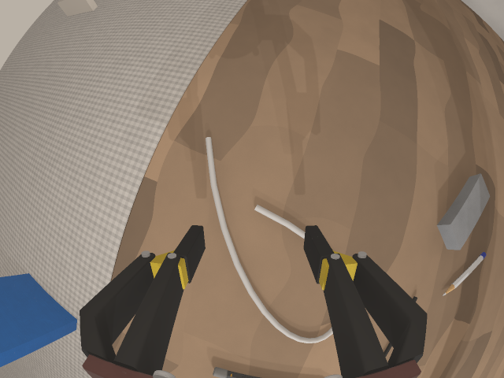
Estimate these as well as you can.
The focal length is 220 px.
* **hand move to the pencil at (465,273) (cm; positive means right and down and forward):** (24.3, 6.4, -0.2)
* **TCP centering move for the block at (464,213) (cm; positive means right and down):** (21.6, -0.6)
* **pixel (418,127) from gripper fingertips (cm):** 21.0
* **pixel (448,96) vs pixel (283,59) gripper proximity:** pixel (283,59)
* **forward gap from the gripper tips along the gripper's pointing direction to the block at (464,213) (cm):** 1.3
